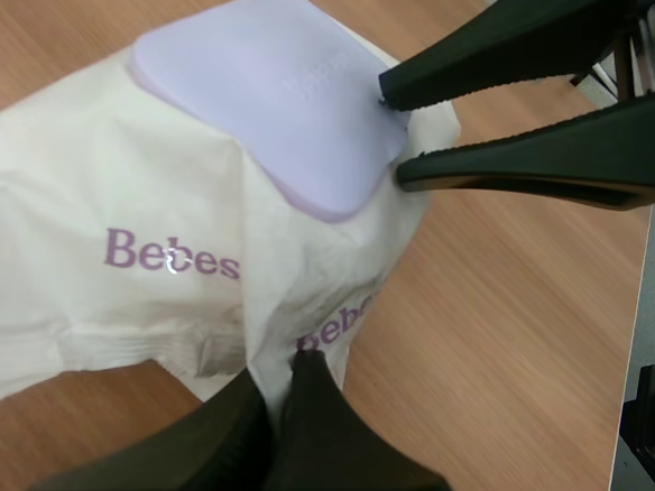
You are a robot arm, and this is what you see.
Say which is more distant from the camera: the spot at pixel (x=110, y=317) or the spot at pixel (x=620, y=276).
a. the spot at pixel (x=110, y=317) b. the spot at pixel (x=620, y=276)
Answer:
b
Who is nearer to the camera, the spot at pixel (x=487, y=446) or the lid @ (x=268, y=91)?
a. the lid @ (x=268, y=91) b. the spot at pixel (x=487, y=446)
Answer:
a
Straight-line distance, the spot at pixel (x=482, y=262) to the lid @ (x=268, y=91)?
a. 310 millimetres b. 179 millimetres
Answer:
b
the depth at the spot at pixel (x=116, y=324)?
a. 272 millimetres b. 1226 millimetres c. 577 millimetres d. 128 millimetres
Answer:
d
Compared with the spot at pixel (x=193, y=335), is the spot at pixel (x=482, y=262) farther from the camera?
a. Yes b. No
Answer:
a
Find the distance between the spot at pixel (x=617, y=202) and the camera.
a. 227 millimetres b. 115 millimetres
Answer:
b
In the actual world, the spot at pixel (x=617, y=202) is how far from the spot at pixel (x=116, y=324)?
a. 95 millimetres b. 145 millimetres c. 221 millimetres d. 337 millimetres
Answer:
b
